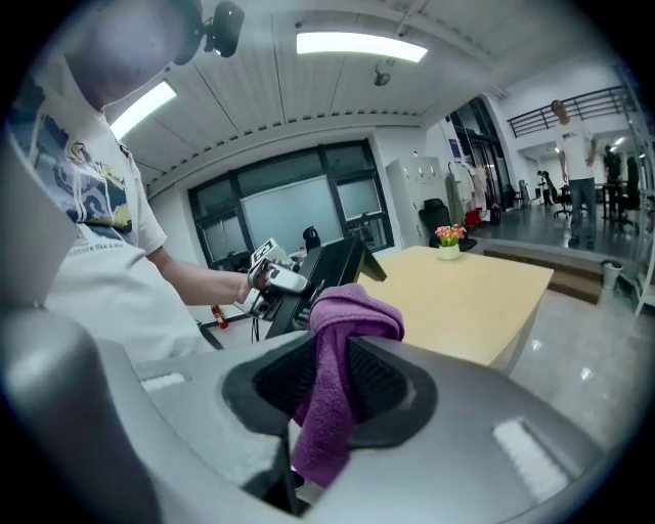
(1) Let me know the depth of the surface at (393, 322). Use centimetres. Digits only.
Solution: 10.0
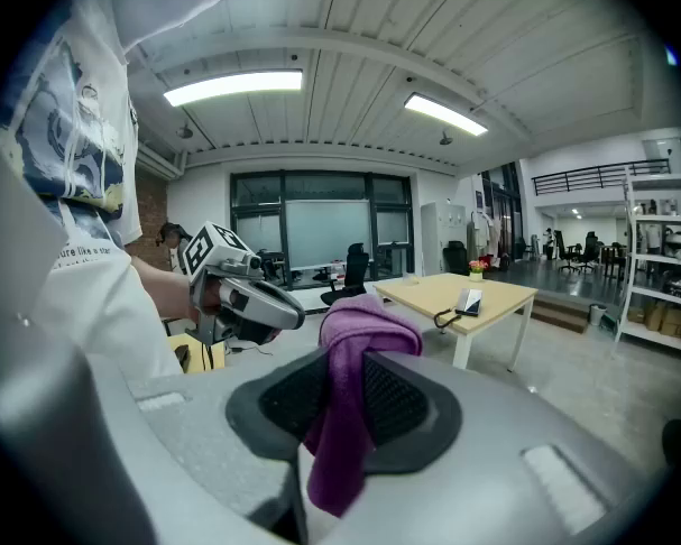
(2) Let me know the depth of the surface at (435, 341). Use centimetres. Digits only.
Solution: 159.6
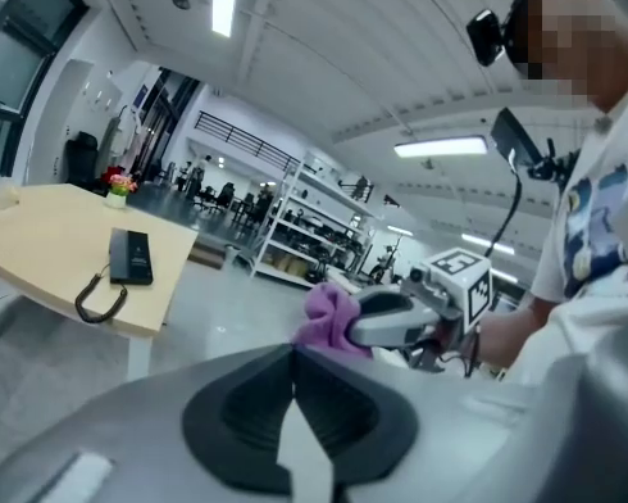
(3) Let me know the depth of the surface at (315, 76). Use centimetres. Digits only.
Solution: 187.7
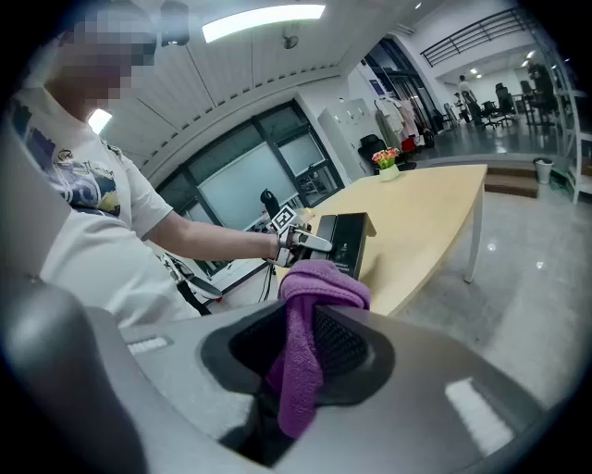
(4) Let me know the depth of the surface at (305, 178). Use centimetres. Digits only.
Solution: 265.8
